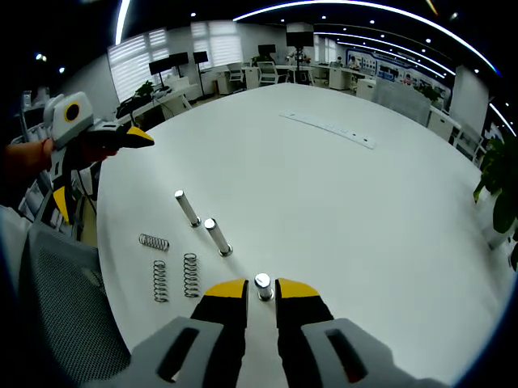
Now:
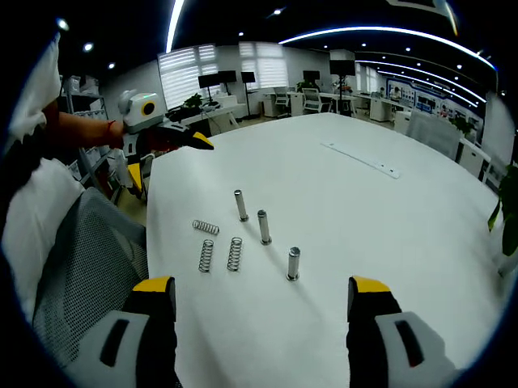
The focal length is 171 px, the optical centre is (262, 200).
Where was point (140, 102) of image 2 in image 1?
[62, 107]
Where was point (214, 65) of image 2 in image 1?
[165, 49]
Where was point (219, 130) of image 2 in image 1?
[173, 115]
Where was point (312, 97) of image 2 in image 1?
[267, 70]
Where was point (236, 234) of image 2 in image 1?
[189, 248]
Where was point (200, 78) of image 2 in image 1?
[151, 64]
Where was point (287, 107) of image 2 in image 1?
[242, 82]
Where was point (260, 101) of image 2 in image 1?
[213, 80]
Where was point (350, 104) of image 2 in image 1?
[308, 74]
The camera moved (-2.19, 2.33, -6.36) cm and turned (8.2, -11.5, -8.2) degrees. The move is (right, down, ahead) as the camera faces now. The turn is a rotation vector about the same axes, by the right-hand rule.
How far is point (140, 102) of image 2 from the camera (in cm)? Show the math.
In image 1: (62, 107)
Lens distortion: too large to triangulate
Depth ≈ 19.5 cm
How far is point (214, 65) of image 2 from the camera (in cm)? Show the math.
In image 1: (165, 49)
Lens distortion: too large to triangulate
Depth ≈ 342.8 cm
